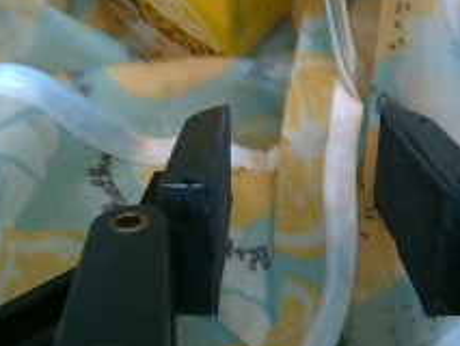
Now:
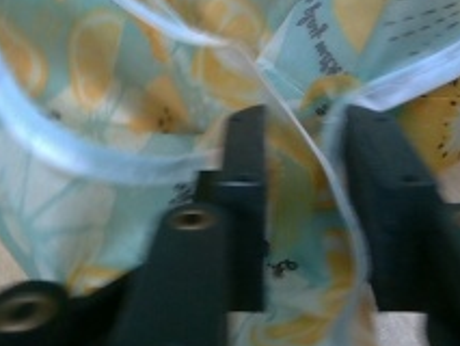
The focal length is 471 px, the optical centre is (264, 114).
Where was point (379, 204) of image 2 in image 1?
on the gripper
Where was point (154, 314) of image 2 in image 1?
on the gripper
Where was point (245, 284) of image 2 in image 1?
on the gripper
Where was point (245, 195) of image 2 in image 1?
on the gripper
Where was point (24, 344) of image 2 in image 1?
on the gripper
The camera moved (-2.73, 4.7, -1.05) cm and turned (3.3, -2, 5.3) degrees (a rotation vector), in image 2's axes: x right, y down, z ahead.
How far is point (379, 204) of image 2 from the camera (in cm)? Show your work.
Match in image 1: it moves with the camera, so can't triangulate
Depth by eye: about 7.2 cm
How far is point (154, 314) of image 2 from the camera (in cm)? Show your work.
Match in image 1: it moves with the camera, so can't triangulate
Depth by eye: about 5.1 cm
